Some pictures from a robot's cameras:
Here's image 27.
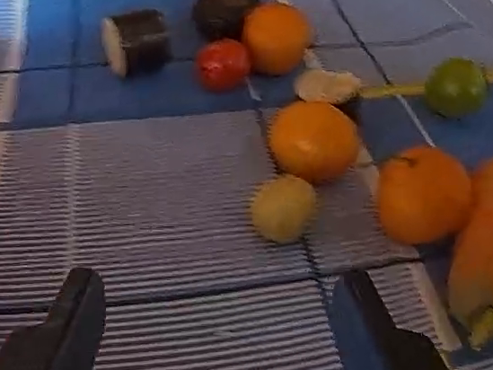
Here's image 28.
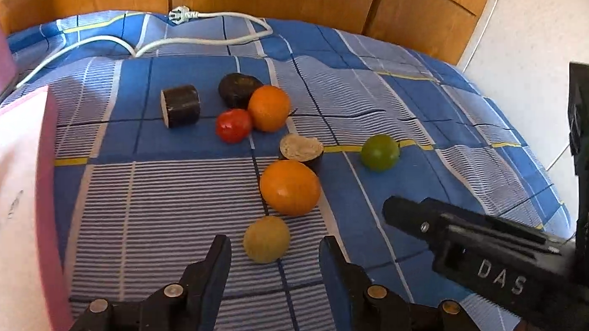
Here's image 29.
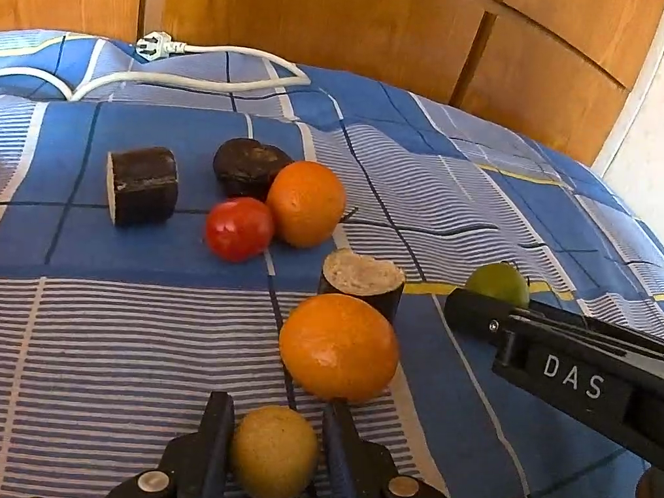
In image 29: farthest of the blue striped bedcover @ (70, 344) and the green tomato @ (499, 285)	the green tomato
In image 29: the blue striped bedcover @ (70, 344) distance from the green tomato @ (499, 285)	17.2 cm
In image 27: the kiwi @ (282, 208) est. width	2.4 cm
